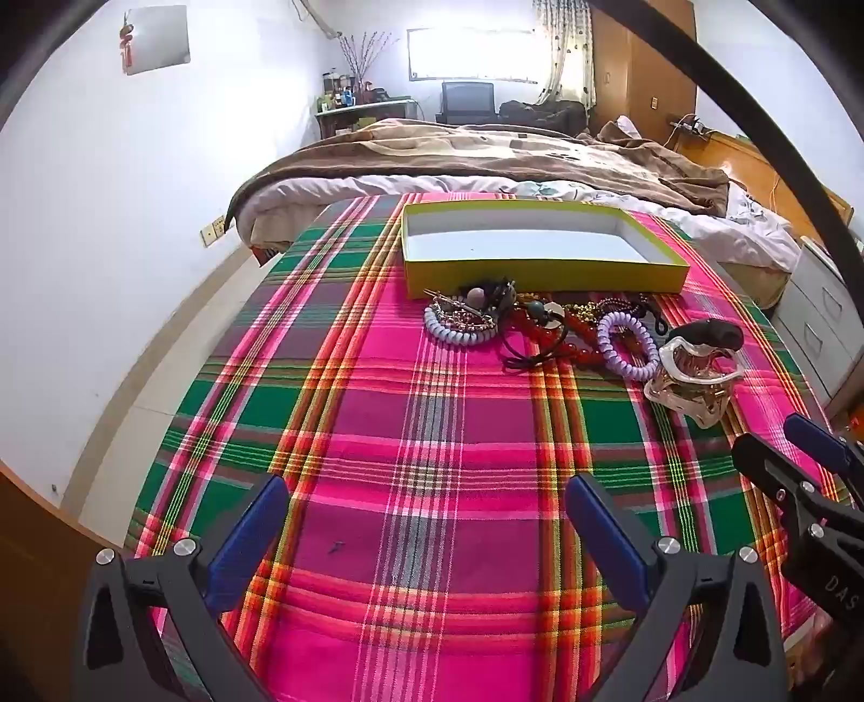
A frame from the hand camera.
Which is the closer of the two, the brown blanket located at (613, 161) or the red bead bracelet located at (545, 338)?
the red bead bracelet
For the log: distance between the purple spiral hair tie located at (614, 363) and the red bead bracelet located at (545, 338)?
about 5.1 centimetres
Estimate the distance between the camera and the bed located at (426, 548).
about 13.4 centimetres
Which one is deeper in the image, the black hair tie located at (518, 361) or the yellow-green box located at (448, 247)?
the yellow-green box
